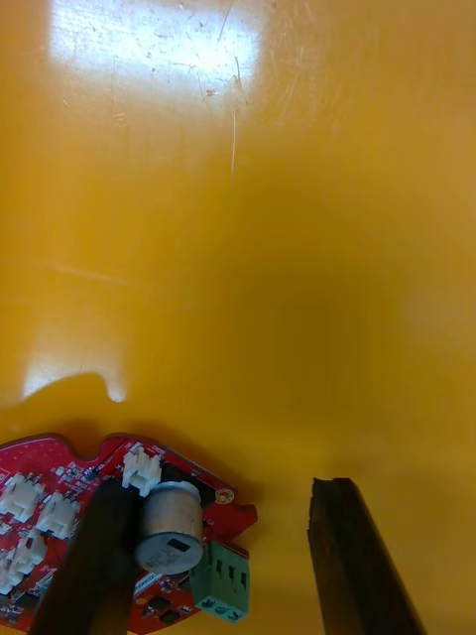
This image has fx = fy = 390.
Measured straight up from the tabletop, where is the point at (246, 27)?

roughly 0.0 centimeters

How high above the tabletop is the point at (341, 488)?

roughly 1.6 centimeters

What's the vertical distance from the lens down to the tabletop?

roughly 9.2 centimeters

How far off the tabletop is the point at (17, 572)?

roughly 1.7 centimeters

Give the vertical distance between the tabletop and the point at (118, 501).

roughly 2.0 centimeters

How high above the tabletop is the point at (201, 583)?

roughly 1.5 centimeters

